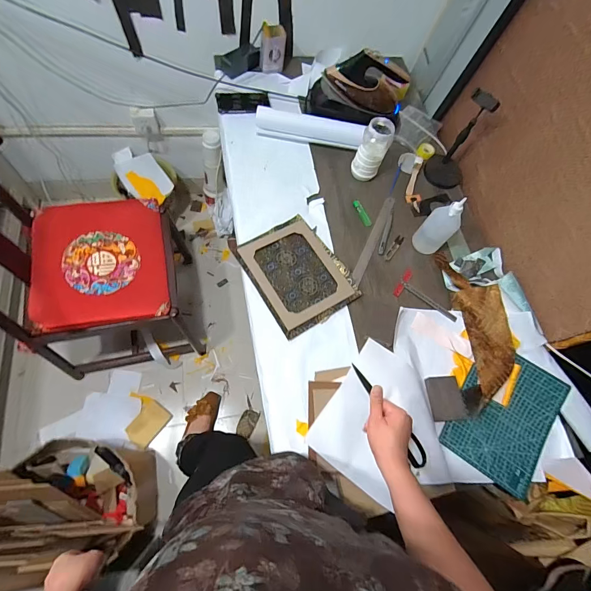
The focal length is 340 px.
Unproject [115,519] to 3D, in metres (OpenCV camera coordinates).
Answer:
(-0.583, 0.727, 1.113)

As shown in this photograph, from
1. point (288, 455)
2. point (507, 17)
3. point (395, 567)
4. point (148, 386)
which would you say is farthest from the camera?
point (148, 386)

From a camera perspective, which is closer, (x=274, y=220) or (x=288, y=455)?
(x=288, y=455)

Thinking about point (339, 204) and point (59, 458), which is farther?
point (59, 458)

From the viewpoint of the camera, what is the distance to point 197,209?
67.15 inches

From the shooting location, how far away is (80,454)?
1174 mm

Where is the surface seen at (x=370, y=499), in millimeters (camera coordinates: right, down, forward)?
(149, 405, 681)

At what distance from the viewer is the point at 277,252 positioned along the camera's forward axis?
35.26 inches

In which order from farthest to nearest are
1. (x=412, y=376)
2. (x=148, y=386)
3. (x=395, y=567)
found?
(x=148, y=386)
(x=412, y=376)
(x=395, y=567)

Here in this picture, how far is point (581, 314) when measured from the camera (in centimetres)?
76.9

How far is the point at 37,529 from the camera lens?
1008 millimetres

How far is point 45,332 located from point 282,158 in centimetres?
86.8

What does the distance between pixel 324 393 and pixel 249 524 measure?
482mm

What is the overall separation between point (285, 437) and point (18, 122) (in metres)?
1.419

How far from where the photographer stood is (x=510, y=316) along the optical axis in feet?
2.914

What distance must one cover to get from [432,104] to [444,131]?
10.5 cm

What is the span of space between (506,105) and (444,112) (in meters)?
0.238

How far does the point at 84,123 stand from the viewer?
130.2cm

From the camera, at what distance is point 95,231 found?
114.2cm

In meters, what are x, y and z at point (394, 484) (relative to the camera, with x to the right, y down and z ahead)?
(0.142, 0.270, 0.490)

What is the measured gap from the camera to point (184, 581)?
223 millimetres

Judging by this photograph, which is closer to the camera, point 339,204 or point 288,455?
point 288,455

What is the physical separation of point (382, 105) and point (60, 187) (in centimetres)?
139.6
